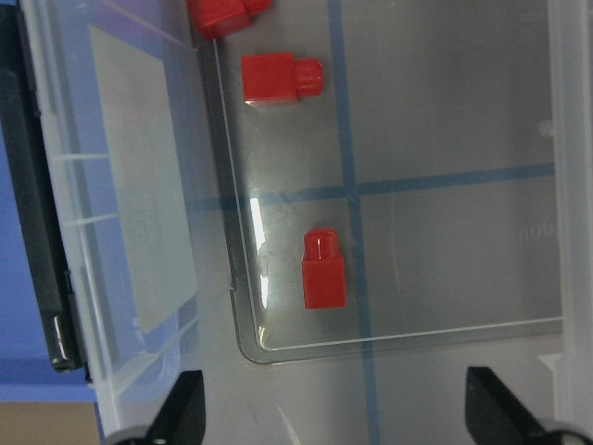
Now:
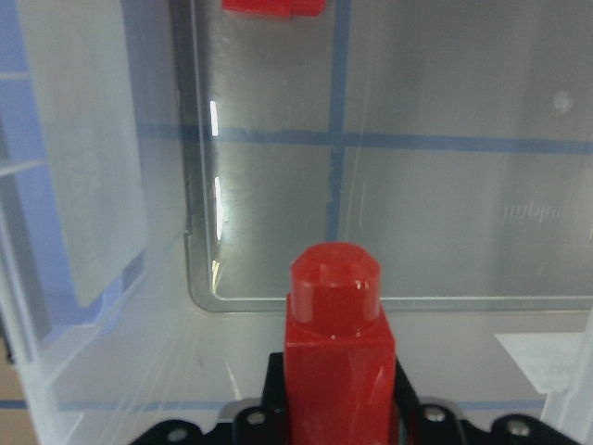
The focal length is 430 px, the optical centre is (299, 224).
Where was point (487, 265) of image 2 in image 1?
[516, 289]
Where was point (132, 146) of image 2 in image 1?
[181, 210]
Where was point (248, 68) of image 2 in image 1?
[269, 143]
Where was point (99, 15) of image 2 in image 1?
[151, 115]
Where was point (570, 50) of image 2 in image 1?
[543, 85]
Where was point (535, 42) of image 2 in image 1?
[509, 84]
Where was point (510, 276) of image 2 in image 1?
[543, 298]
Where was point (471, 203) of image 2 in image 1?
[485, 231]
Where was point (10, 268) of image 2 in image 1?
[94, 293]
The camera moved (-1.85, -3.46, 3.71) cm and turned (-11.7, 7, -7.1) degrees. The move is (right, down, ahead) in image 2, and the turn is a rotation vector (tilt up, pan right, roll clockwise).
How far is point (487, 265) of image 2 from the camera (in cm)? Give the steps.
Match in image 1: (516, 289)
Lens distortion: small
Corrected for the turn = (516, 289) rotated by (11.7, -7, 7.1) degrees = (447, 221)
Shift in y = 221 - 265 = -44 px
Pixels from centre = 221 - 224 = -3 px
Depth = (focal length * move down - pixels from centre * move ahead) / shift = (430 * (-3.46) - (-3) * 3.71) / (-44) = (-1487.8 - (-11.13)) / (-44) = -1476.67 / (-44) = 33.6 cm
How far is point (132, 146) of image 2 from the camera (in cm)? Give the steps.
Match in image 1: (181, 210)
Lens distortion: small
Corrected for the turn = (181, 210) rotated by (11.7, -7, 7.1) degrees = (126, 99)
Shift in y = 99 - 146 = -47 px
Pixels from centre = 99 - 224 = -125 px
Depth = (focal length * move down - pixels from centre * move ahead) / shift = (430 * (-3.46) - (-125) * 3.71) / (-47) = (-1487.8 - (-463.75)) / (-47) = -1024.05 / (-47) = 21.8 cm
